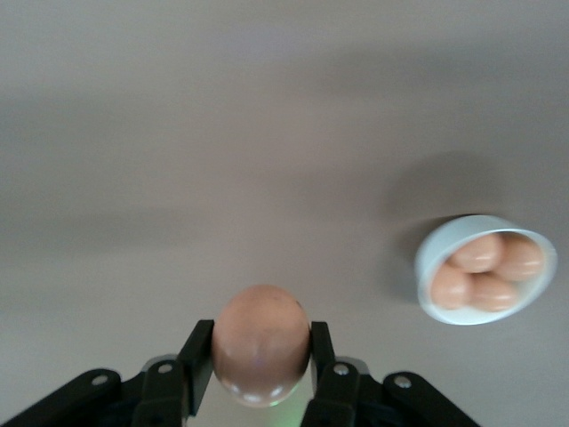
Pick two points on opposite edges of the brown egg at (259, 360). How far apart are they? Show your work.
Physical span: about 4.9 cm
Edges: (256, 406), (264, 285)
Apparent span = sqrt((264 - 256)^2 + (406 - 285)^2) = 121 px
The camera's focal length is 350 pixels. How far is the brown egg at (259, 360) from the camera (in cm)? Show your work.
Depth = focal length * physical span / apparent span = 350 * 4.9 / 121 = 14.2 cm
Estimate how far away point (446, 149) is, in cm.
30.4
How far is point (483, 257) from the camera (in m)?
0.300
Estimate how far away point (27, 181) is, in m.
0.300
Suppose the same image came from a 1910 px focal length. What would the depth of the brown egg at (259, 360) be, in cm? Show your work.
Depth = focal length * physical span / apparent span = 1910 * 4.9 / 121 = 77.3 cm
